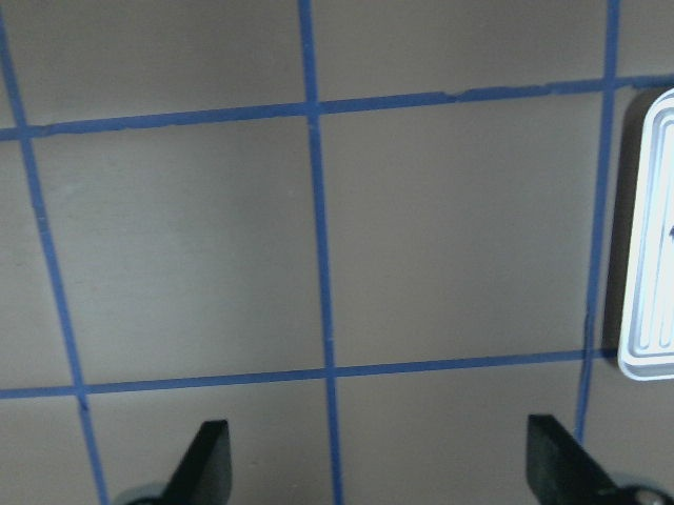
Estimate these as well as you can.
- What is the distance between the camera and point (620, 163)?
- 16.3 in
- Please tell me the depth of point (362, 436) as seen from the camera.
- 19.2 in
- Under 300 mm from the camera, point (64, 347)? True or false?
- false
